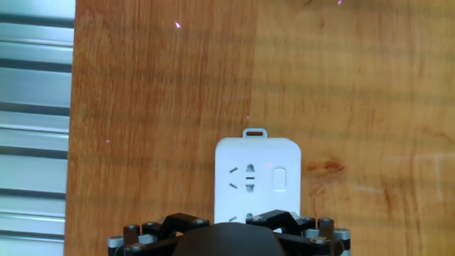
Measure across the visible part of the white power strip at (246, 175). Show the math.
True span ≈ 7.3 cm
Edge pixels: (215, 175), (300, 177)
Apparent span = √((300 − 215)² + (177 − 175)²) = 85 px
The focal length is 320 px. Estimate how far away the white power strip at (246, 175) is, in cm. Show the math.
Distance from the camera = focal length × true span / apparent span = 320 × 7.3 / 85 = 27.5 cm
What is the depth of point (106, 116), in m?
0.297
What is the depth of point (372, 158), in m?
0.303
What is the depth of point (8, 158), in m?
0.299
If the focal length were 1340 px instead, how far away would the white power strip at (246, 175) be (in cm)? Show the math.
Distance from the camera = focal length × true span / apparent span = 1340 × 7.3 / 85 = 115.1 cm
